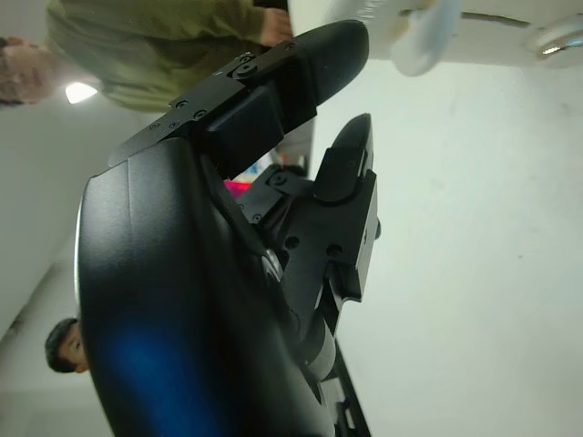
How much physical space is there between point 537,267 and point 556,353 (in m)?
0.059

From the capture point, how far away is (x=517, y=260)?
0.203 m

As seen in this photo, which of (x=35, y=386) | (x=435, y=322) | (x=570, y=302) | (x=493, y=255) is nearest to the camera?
(x=570, y=302)

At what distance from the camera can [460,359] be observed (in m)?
0.274

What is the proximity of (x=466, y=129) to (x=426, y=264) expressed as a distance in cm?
15.3

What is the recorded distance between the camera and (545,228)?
18.1cm

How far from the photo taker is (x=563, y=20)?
0.111m

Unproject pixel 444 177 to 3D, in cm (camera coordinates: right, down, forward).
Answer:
(15.8, -3.3, 26.6)

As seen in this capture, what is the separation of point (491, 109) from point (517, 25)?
111mm

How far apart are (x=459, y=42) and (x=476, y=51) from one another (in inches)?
0.70

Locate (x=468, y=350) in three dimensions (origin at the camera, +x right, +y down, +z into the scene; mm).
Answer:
(180, 137, 263)

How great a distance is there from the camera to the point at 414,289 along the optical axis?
34.3 centimetres

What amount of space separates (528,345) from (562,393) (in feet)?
0.114

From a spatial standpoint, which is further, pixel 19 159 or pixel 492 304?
pixel 19 159

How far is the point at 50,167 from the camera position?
8.129ft

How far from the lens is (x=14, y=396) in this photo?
211.7cm

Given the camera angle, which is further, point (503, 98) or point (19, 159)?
point (19, 159)

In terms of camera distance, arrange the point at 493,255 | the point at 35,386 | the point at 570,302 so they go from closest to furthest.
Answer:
the point at 570,302 → the point at 493,255 → the point at 35,386

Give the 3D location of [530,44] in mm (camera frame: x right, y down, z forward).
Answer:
(123, -83, 130)

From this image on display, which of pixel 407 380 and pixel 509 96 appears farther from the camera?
pixel 407 380

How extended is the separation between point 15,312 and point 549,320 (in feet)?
11.888

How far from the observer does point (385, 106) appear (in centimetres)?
35.5

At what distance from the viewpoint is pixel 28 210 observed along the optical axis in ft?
7.832
